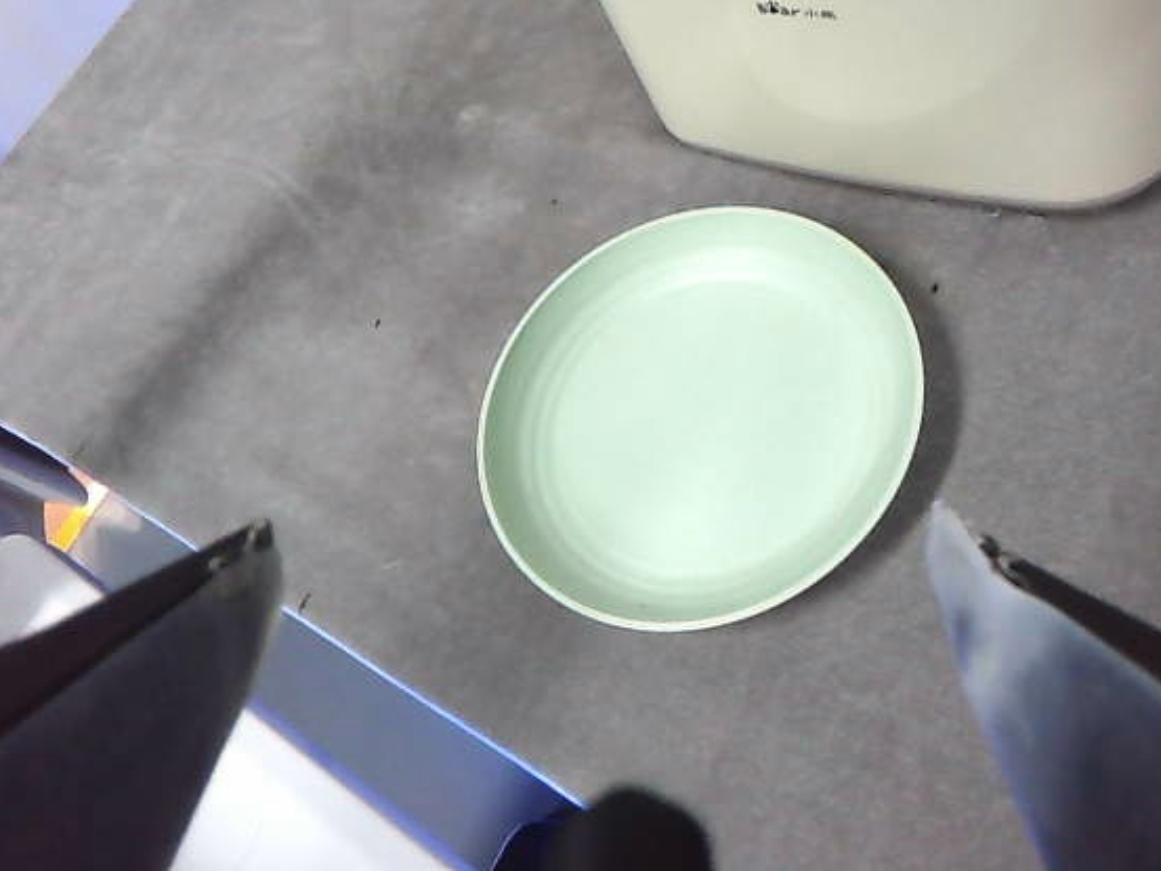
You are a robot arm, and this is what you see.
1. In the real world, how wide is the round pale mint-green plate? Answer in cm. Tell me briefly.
About 19 cm.
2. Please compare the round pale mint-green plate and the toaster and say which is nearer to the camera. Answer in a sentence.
The toaster is the nearer one.
